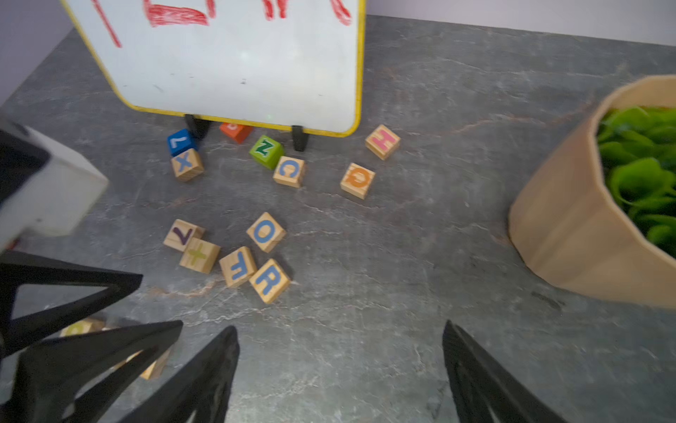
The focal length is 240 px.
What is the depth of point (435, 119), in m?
0.303
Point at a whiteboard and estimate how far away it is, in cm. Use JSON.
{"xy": [247, 62], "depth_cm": 25.5}
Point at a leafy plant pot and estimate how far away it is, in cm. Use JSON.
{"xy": [578, 241], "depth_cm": 15.8}
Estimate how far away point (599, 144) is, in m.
0.153
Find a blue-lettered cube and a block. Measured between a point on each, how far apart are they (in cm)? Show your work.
Blue-lettered cube: at (238, 265), depth ≈ 24.8 cm
Block: at (266, 232), depth ≈ 25.8 cm
Offset across the image ≈ 4.1 cm
Depth offset = 25.8 - 24.8 = 1.0 cm
Distance = √(offset across the image² + depth offset²) = √(4.1² + 1.0²) = 4.2 cm
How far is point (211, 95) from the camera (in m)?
0.292
